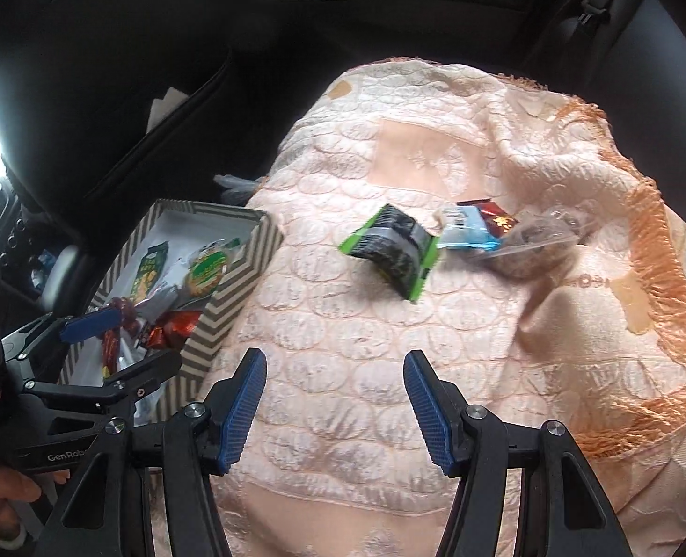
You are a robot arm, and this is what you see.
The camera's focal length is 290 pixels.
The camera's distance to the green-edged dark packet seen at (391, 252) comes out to 19 centimeters.
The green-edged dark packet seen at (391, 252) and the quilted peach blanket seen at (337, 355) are 8 centimeters apart.
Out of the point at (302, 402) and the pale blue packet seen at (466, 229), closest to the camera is the point at (302, 402).
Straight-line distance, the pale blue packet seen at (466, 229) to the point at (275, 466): 22 centimeters.
